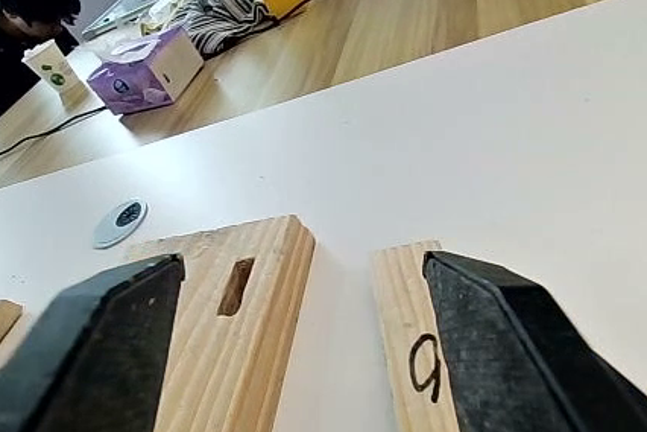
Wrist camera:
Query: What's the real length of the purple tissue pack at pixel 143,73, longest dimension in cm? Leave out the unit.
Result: 14.8
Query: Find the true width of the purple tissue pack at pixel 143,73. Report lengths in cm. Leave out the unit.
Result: 9.0
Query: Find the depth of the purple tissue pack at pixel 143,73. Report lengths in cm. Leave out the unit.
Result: 57.1
